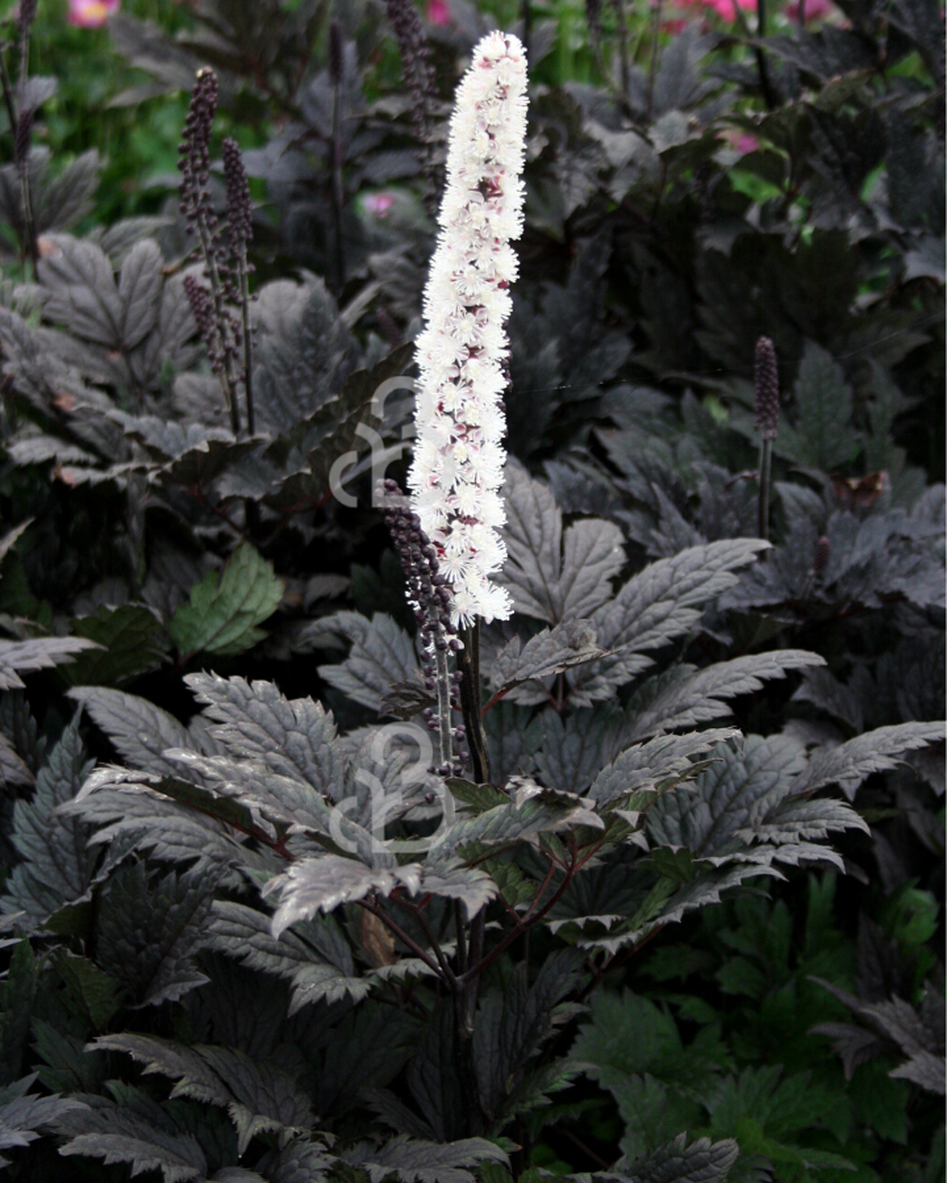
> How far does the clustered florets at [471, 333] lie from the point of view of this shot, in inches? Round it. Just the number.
27
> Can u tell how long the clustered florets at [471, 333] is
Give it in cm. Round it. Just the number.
24
